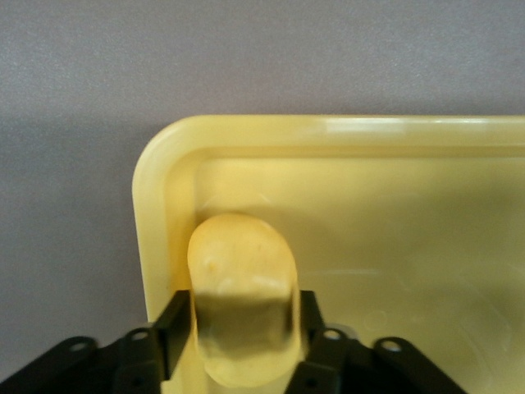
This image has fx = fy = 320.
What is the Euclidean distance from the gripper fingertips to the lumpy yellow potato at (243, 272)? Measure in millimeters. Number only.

34

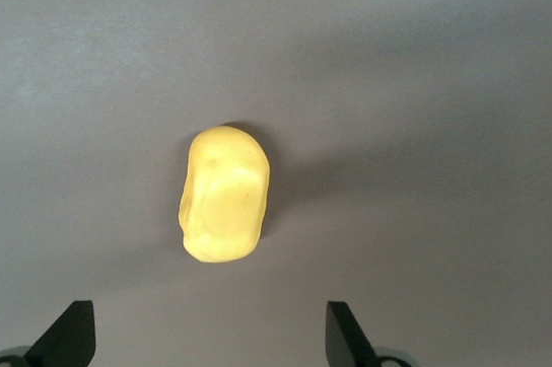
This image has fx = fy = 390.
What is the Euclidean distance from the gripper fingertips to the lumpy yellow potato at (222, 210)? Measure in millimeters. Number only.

111

